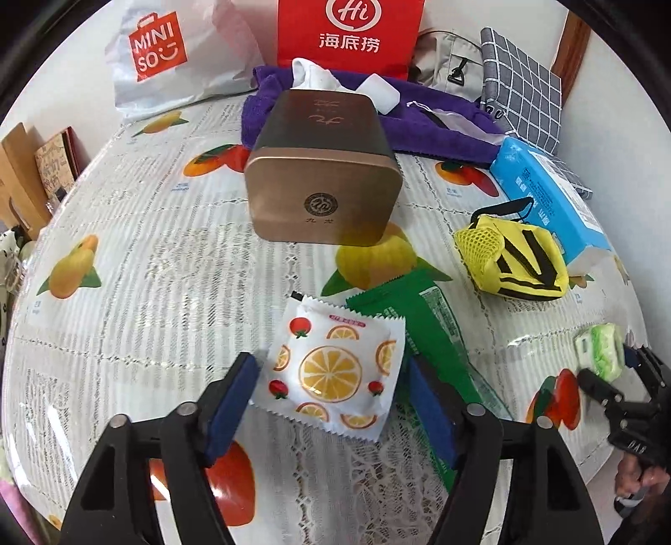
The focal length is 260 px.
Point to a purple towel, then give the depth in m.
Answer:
[427,125], 0.208 m

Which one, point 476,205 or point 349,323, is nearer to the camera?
point 349,323

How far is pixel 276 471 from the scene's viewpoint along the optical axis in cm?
9.7

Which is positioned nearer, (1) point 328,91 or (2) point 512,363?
(2) point 512,363

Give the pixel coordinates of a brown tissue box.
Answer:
(323, 172)

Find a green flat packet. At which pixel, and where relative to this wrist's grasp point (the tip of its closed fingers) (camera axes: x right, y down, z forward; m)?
[432, 335], offset (0.053, -0.011, -0.002)

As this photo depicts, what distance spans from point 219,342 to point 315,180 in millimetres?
97

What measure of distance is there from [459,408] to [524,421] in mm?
103

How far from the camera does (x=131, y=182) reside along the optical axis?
0.599 feet

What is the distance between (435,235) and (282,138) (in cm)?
12.9

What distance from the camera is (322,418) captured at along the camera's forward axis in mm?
112

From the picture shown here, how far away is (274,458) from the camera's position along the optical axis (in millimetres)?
100

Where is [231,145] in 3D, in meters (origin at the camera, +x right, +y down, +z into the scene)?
(-0.100, -0.146, 0.214)

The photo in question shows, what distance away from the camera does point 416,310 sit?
135 mm

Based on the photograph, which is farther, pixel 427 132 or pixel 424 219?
pixel 427 132

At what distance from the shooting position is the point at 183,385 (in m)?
0.11

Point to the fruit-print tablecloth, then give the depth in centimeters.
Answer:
[125, 293], 12.9 centimeters

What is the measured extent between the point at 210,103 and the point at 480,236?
1.268ft

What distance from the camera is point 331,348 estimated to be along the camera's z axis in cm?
12.2

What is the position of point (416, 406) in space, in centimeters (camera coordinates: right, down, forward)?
(3.6, 5.0, 9.9)

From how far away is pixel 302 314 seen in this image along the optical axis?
131mm
